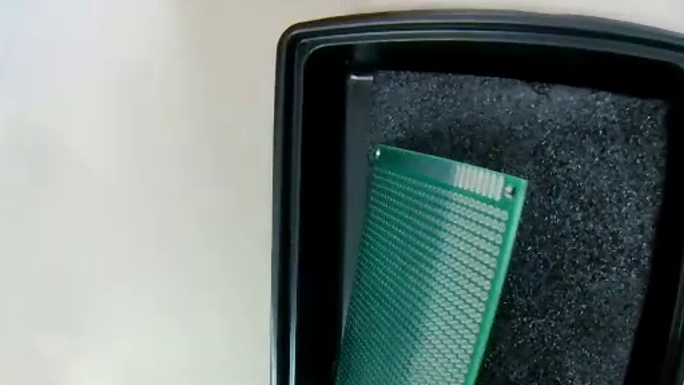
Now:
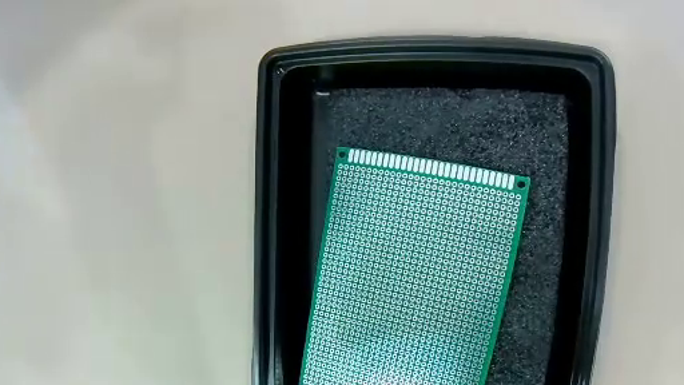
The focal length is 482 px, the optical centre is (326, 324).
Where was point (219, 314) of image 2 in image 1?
[237, 336]
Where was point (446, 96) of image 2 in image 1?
[519, 91]
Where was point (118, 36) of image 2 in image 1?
[125, 10]
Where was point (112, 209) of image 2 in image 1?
[121, 207]
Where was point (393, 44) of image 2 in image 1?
[450, 21]
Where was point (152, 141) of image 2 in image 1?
[163, 131]
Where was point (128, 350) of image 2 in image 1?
[140, 364]
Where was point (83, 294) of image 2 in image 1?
[93, 299]
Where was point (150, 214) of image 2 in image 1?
[160, 216]
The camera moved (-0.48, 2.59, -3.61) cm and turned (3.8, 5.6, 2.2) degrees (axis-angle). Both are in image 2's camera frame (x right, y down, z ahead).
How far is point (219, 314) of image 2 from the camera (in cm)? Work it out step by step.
Same point in image 1: (237, 336)
Lens distortion: small
Without the rotation = (237, 336) rotated by (-3.8, -5.6, -2.2) degrees = (188, 373)
Shift in y = 373 − 314 = 59 px
Pixels from centre = 373 − 324 = 49 px
Depth = (focal length × move down − pixels from centre × move ahead) ÷ shift = (482 × 2.59 − 49 × (-3.61)) ÷ 59 = (1248.38 − (-176.89)) ÷ 59 = 1425.27 ÷ 59 = 24.2 cm
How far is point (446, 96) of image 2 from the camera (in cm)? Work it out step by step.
Same point in image 1: (519, 91)
Lens distortion: too large to triangulate
Depth ≈ 17.6 cm
